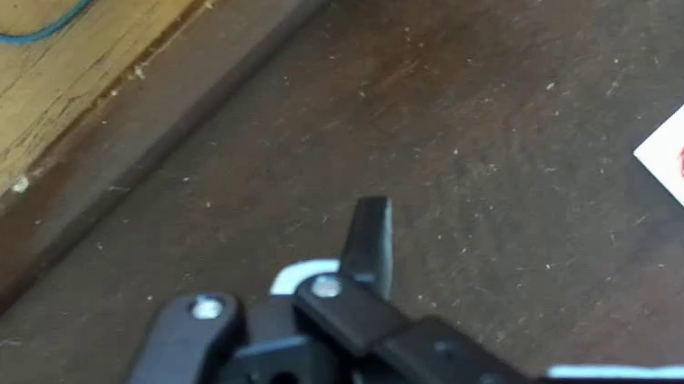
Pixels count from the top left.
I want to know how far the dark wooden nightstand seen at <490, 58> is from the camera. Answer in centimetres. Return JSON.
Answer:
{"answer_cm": 27.1}
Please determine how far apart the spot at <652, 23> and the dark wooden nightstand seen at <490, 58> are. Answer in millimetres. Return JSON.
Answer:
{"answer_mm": 71}
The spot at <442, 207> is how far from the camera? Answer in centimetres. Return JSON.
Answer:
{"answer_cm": 29.4}
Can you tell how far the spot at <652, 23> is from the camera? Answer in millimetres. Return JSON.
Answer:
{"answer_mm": 261}
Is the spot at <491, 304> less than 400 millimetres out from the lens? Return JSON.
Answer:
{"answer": true}
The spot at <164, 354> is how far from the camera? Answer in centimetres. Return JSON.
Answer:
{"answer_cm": 10.3}
